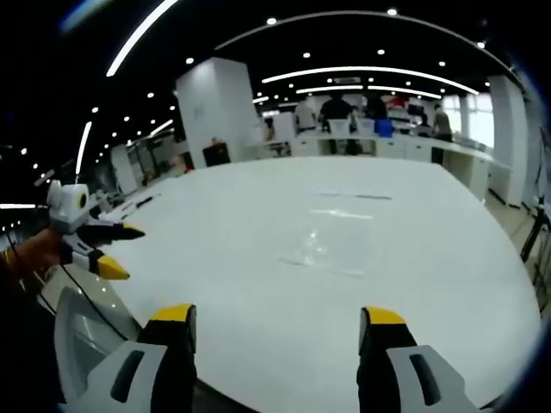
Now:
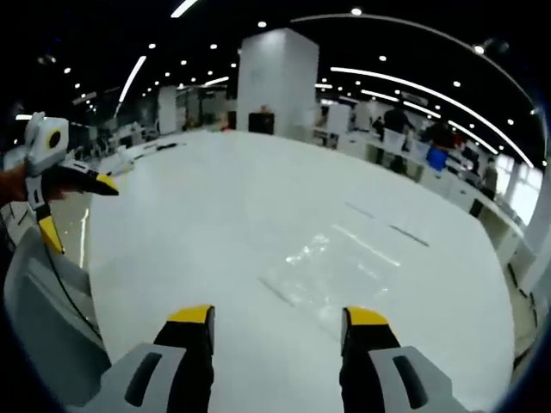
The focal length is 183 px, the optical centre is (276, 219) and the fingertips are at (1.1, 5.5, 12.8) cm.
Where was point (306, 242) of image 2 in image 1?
[296, 229]
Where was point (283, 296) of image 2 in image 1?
[299, 265]
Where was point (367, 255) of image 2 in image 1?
[349, 221]
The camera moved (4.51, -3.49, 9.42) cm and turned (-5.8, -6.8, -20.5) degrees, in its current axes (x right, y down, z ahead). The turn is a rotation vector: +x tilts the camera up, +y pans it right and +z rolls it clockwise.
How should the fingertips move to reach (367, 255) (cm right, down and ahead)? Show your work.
Same point in image 1: (349, 221)
Lens distortion: too large to triangulate
Depth by eye ~ 30.6 cm
Right of the camera ~ 16.9 cm
Down from the camera ~ 6.7 cm
From the fingertips = (right, down, depth) - fingertips = (16.9, 6.7, 30.6) - (1.1, 5.5, 12.8) = (15.8, 1.2, 17.8) cm
Would closing now pinch that exact spot? no
